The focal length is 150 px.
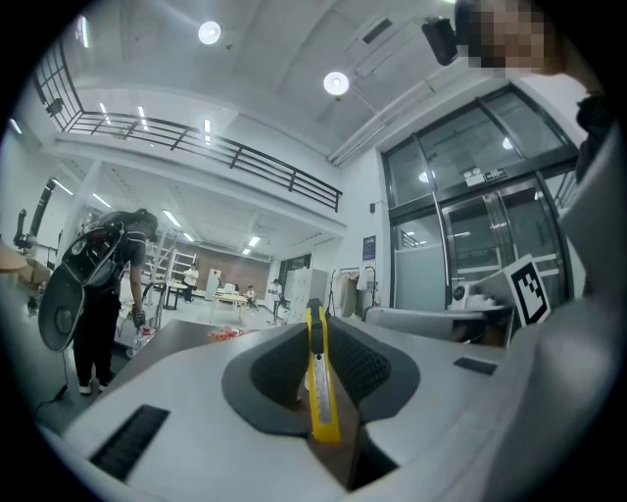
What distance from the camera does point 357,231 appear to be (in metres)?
2.968

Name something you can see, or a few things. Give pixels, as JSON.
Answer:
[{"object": "utility knife", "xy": [318, 383]}]

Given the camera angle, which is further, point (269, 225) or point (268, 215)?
point (269, 225)

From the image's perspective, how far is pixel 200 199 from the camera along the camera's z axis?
2.656 metres

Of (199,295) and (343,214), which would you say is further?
(199,295)

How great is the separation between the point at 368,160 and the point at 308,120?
1.869 m

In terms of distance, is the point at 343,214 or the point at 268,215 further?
the point at 343,214

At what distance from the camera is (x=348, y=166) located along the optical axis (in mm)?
3777

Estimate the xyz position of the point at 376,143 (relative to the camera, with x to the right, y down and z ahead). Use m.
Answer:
(1.496, -2.551, 2.973)

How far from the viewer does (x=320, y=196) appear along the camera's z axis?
3.316 meters

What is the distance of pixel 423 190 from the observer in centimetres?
226.4

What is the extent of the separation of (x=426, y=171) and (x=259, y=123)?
387.6 cm

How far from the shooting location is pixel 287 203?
105.19 inches

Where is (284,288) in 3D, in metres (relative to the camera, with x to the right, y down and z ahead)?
(-1.184, 1.563, 5.625)

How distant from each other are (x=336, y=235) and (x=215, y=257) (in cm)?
535.1

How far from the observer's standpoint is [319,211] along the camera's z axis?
9.739ft

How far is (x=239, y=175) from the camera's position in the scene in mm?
2187

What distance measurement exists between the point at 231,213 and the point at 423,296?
416.0 cm
